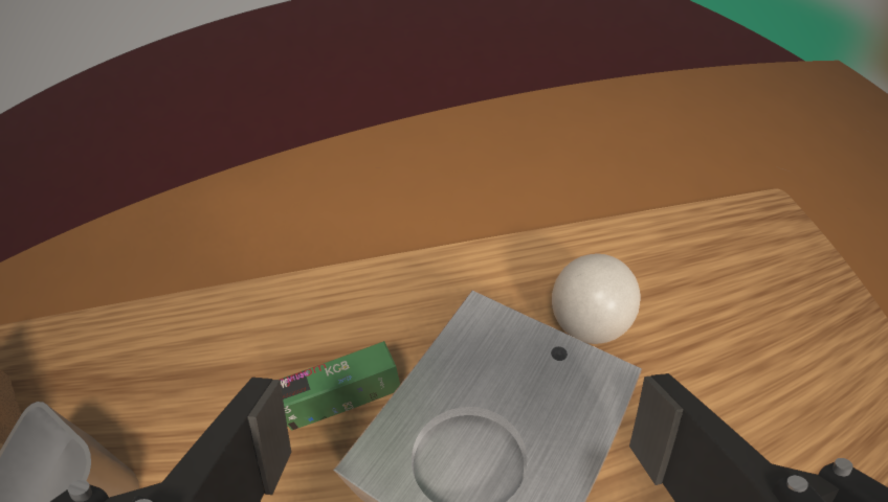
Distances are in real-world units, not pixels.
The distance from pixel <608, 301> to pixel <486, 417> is 7.5 cm.
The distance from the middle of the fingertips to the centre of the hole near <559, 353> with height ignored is 5.0 cm.
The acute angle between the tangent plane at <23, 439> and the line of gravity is 0°.
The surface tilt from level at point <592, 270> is 20°.
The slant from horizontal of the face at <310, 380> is 0°.
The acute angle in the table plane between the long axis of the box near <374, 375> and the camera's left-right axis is 25°.
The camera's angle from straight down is 43°.
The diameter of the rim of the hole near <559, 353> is 0.6 cm.
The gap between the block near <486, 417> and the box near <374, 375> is 1.5 cm.
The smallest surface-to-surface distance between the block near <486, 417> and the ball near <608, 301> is 2.2 cm.
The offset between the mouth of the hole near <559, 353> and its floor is 0.6 cm.
